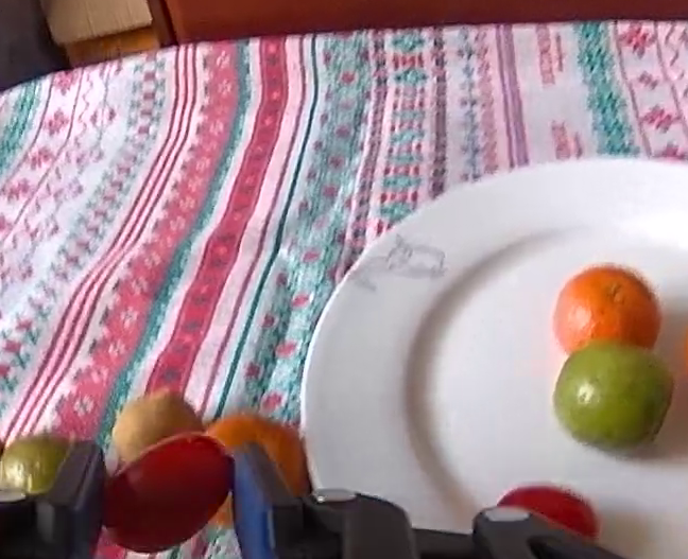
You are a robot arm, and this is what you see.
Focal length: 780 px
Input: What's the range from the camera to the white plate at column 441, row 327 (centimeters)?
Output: Roughly 25.6 centimeters.
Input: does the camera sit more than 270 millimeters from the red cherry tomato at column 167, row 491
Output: no
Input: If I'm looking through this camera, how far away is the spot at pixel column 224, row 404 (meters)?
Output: Estimated at 0.250 meters.
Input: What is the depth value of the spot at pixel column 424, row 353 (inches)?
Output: 9.8 inches, roughly.
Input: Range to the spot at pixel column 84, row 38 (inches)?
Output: Looks like 22.7 inches.
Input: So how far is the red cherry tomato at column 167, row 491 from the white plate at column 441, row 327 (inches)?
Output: roughly 5.5 inches
